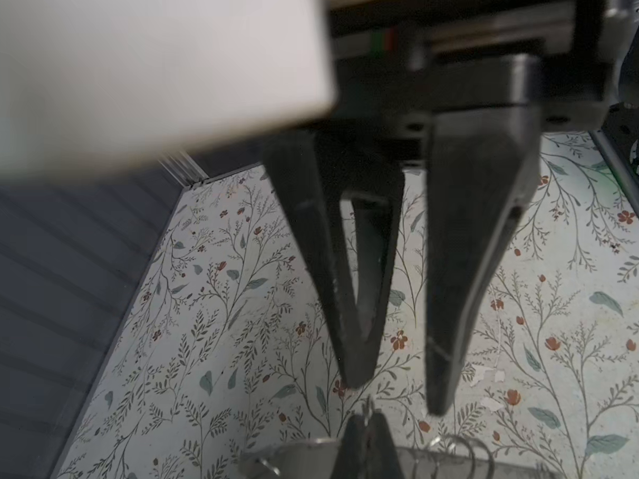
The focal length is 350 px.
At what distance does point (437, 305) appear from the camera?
8.6 centimetres

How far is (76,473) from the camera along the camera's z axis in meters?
0.485

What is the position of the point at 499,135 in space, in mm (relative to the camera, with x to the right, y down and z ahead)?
(36, -19, 66)

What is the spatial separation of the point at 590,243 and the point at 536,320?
0.095 m

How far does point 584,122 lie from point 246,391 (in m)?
0.416

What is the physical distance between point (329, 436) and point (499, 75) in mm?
352

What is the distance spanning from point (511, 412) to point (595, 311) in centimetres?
11.3

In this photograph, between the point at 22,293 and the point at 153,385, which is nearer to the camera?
the point at 153,385

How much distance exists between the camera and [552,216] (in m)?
0.353

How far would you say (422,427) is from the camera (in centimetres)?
31.0

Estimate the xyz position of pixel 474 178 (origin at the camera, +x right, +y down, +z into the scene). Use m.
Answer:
(0.033, -0.012, 0.071)

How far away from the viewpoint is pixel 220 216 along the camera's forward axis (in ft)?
2.185

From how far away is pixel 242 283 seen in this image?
0.534m

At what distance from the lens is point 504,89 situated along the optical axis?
6.5 centimetres

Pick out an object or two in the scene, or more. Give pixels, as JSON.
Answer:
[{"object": "keyring", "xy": [491, 470]}]

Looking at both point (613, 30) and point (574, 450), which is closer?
point (613, 30)

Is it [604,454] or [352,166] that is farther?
[604,454]

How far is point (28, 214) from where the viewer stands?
571 mm
